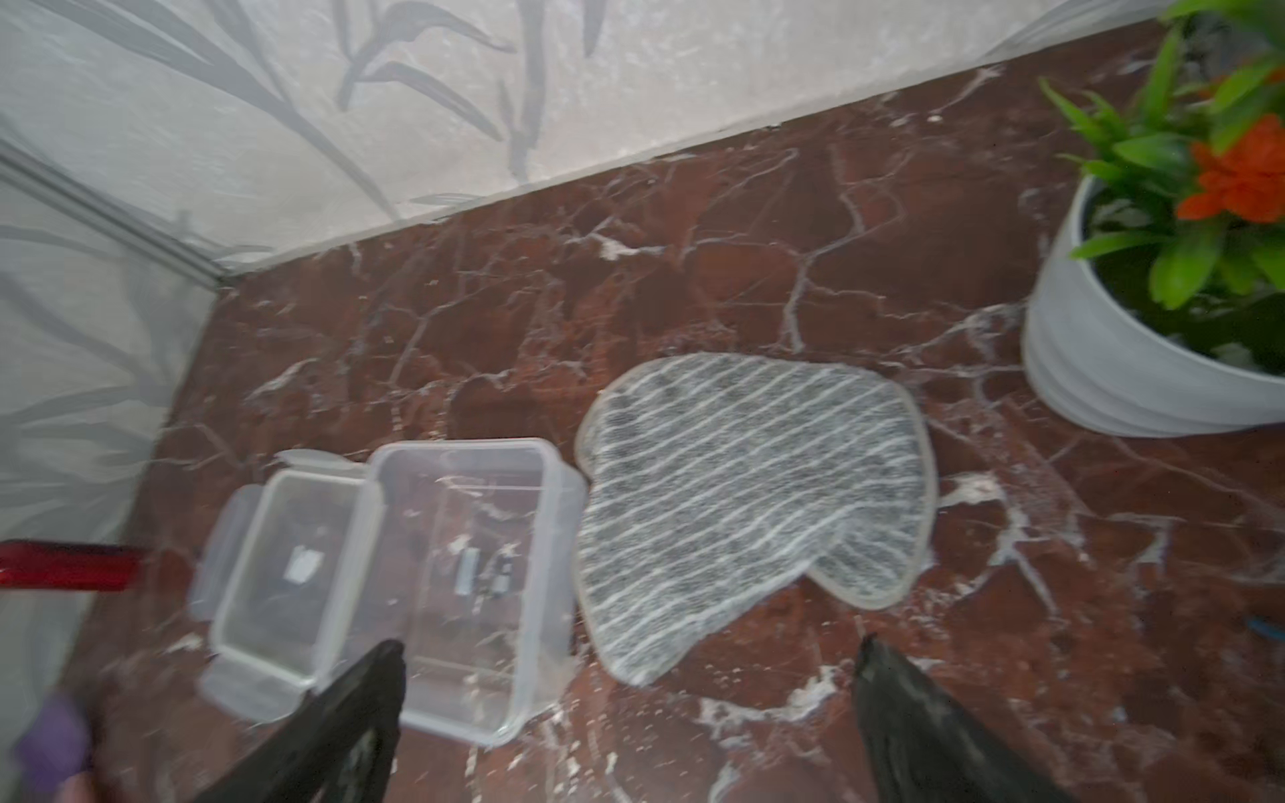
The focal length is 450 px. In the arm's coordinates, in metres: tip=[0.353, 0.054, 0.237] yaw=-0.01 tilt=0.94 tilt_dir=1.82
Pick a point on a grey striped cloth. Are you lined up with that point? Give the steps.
Grey striped cloth: at (760, 472)
Where the gripper would land if it went straight down: (751, 639)
Error right in the image ≈ 0.018 m
Error up in the image ≈ 0.098 m
Image right, in the arm's axes = (cos(yaw), sin(yaw)) = (cos(-0.01), sin(-0.01)) = (1.000, -0.010)
Image up, in the arm's axes = (-sin(yaw), cos(yaw)) = (0.010, 1.000)
Move = error right * image right + error up * image up = 0.018 * (1.000, -0.010) + 0.098 * (0.010, 1.000) = (0.019, 0.098) m
Target = tip + move = (0.353, 0.054) + (0.019, 0.098) = (0.372, 0.152) m
Length of the move = sqrt(0.019^2 + 0.098^2) = 0.100 m
Lined up (within 0.02 m)? 0.100 >= 0.02, so no
